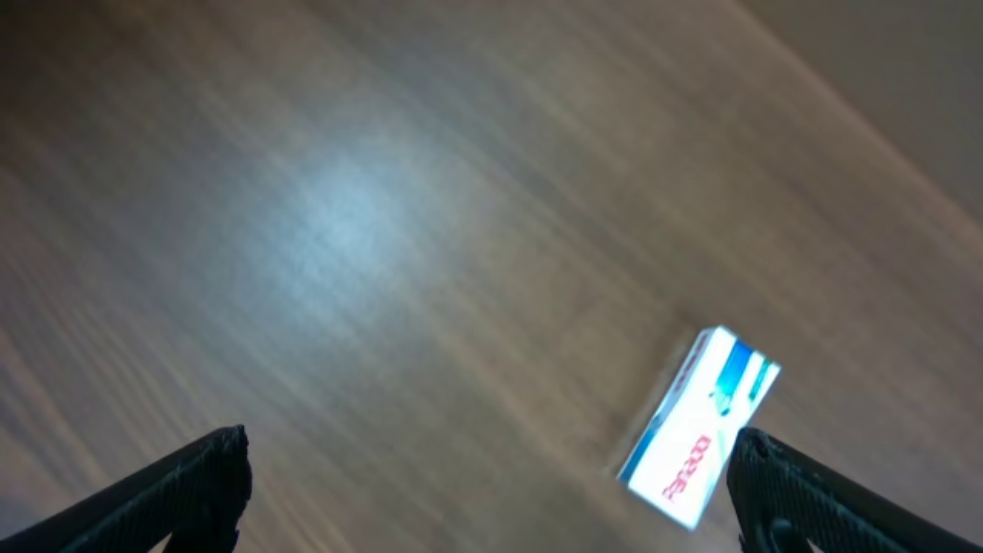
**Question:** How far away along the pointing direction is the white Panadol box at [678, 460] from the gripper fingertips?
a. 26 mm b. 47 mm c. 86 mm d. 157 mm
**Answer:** d

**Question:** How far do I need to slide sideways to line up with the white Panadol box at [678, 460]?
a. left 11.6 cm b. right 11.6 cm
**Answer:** b

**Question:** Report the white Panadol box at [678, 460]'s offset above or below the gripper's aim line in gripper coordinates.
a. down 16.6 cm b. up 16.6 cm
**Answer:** a

